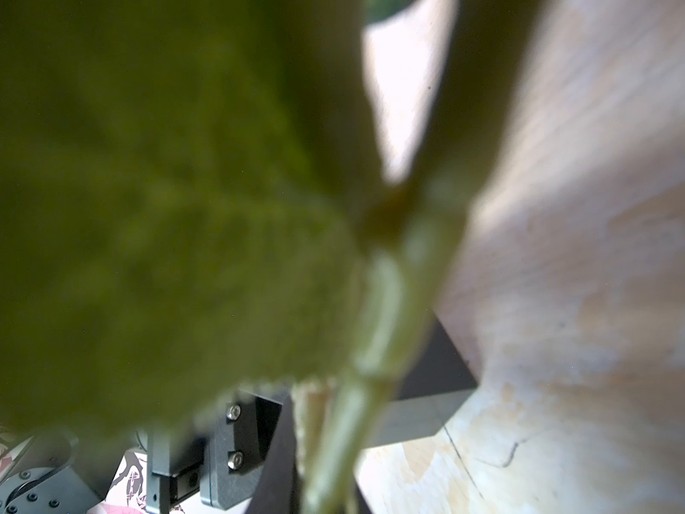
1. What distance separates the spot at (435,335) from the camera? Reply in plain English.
About 13.6 cm from the camera.
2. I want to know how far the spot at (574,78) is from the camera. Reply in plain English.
Roughly 8.4 cm from the viewpoint.
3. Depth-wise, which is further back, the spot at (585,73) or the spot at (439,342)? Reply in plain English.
I'd go with the spot at (439,342).
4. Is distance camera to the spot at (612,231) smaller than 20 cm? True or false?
True
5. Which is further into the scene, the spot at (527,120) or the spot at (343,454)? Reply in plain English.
My answer is the spot at (527,120).
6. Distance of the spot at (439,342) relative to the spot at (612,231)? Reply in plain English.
Just about 7.2 cm.
